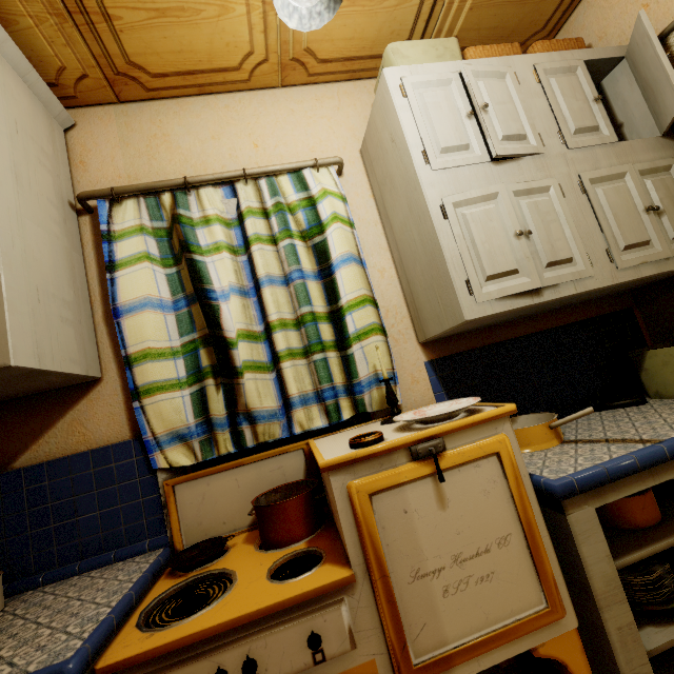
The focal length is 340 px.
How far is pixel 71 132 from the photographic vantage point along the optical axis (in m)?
1.67

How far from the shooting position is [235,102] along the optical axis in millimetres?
1823

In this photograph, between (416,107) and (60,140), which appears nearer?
(416,107)

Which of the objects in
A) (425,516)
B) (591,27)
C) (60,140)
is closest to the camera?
(425,516)

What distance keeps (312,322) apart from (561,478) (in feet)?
3.53

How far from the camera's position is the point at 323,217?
1.63 meters

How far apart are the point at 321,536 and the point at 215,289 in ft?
3.51

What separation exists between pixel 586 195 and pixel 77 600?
2372 millimetres

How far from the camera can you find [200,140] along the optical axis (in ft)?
5.75

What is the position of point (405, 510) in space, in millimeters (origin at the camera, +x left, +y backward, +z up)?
(-189, -924, -475)

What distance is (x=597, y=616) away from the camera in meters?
0.96

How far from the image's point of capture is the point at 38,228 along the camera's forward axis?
1263 mm

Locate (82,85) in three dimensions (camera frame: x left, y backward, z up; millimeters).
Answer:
(1210, -1604, 1195)

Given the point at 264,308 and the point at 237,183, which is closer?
the point at 264,308

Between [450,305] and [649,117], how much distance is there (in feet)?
4.59

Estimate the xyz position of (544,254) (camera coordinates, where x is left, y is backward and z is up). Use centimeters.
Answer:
(-81, -132, 32)

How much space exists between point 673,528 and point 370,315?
1290mm

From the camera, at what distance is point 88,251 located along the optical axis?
1570 millimetres

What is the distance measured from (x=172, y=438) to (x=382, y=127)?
1644 millimetres

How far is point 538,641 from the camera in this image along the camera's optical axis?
92cm

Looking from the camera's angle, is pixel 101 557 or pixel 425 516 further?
pixel 101 557

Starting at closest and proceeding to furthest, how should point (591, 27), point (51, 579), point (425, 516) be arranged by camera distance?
point (425, 516), point (51, 579), point (591, 27)

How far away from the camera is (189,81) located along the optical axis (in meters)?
1.71
